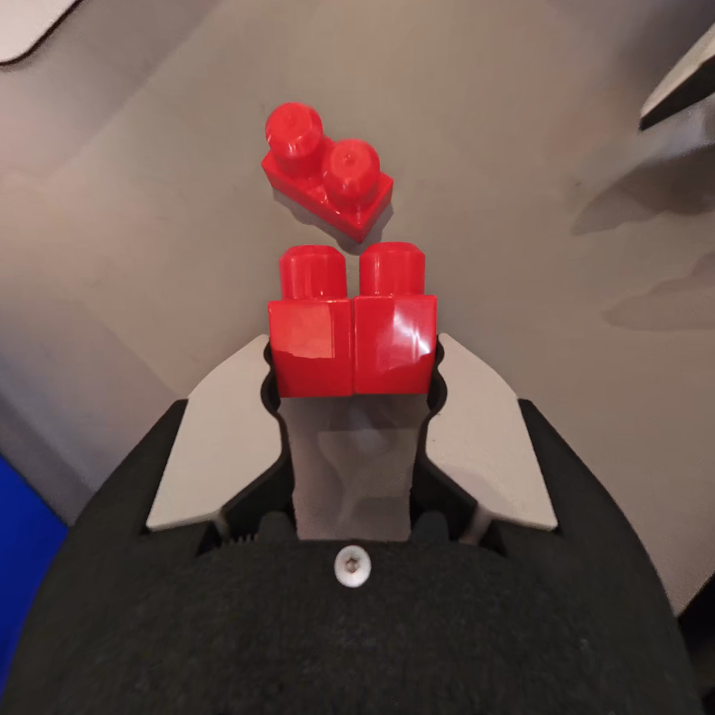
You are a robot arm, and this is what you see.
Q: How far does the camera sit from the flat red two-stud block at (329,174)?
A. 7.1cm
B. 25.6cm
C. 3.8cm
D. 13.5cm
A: D
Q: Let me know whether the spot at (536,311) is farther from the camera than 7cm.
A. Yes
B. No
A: A
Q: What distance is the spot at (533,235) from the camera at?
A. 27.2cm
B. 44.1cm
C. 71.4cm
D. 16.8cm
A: D
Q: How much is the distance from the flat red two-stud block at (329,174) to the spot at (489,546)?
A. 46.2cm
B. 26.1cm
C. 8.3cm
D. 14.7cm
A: D
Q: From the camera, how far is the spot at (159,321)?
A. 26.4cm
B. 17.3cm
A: B
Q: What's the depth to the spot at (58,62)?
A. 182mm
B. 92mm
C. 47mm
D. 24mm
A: A
